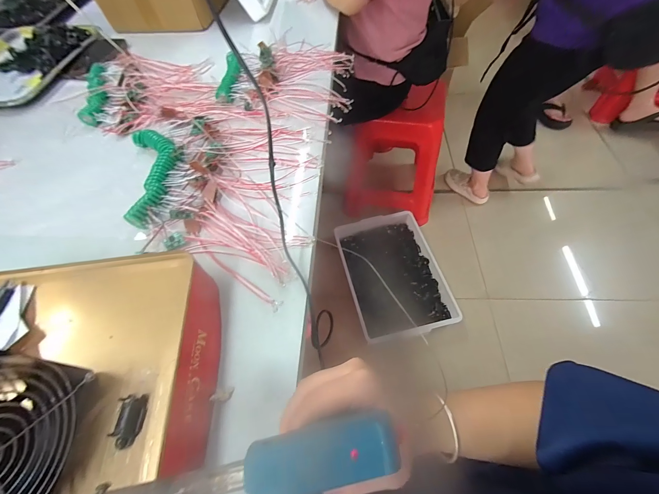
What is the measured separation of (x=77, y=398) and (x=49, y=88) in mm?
760

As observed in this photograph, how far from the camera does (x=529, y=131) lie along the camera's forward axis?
43.15 inches

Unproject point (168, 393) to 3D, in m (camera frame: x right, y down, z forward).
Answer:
(-0.134, 0.122, 0.238)

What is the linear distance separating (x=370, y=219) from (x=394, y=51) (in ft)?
1.916

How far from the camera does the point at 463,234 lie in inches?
48.12

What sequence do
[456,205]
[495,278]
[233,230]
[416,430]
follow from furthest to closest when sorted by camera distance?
[456,205], [495,278], [416,430], [233,230]

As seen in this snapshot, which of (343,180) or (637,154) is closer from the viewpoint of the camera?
(343,180)

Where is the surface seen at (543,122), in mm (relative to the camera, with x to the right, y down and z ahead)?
(1182, -685, 1575)

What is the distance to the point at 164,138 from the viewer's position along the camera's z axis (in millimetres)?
481

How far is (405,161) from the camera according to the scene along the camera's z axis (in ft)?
4.435

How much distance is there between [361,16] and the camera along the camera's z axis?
0.757 m

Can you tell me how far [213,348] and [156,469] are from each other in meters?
0.107

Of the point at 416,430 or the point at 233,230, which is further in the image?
the point at 416,430

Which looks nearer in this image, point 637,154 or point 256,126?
point 256,126

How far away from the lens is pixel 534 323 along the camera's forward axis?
3.333 ft

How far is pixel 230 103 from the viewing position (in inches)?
21.87

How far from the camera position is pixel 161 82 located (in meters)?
0.596

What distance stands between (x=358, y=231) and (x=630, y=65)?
0.866 meters

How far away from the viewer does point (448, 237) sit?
3.985ft

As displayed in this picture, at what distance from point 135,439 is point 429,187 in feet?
3.795

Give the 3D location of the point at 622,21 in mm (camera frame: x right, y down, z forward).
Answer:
(626, -482, 609)

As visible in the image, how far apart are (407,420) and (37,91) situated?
4.216ft

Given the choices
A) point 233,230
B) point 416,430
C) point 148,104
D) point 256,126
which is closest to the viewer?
point 233,230
